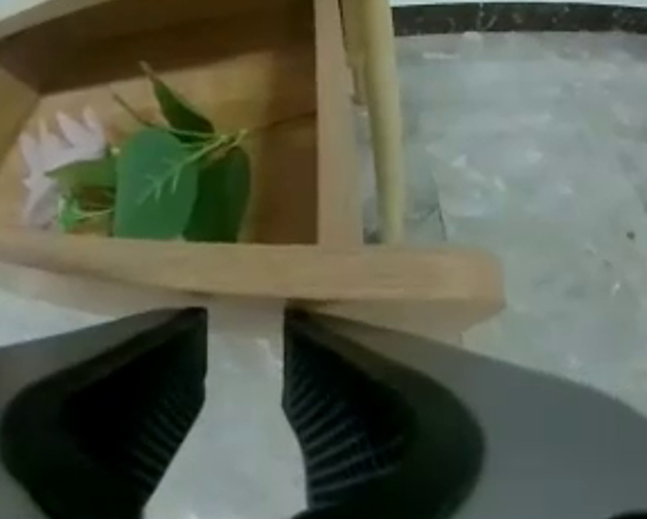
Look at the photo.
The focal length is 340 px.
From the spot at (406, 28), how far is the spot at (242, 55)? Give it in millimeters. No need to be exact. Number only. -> 847
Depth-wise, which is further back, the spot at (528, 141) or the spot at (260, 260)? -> spot at (528, 141)
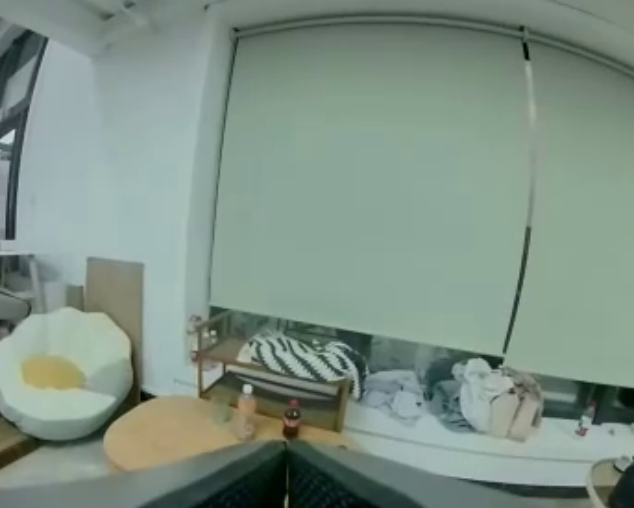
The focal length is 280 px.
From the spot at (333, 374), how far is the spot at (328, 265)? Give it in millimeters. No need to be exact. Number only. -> 627
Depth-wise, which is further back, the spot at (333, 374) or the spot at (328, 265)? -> spot at (328, 265)
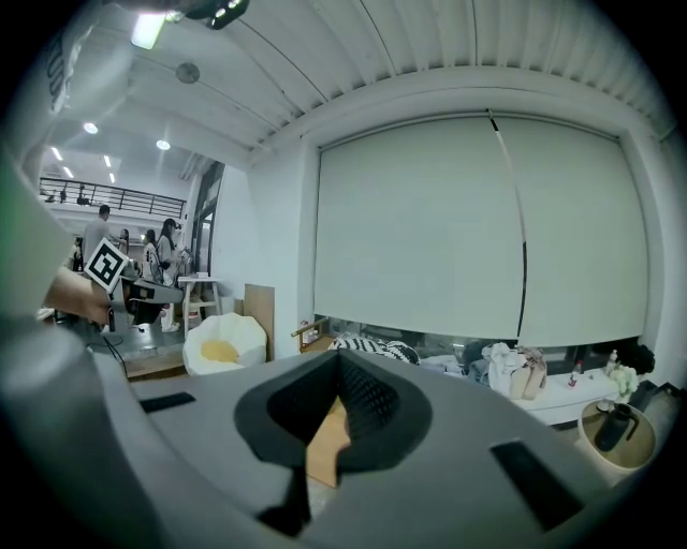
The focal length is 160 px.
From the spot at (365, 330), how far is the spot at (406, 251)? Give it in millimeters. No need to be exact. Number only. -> 815
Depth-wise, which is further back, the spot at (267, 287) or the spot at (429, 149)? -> spot at (267, 287)
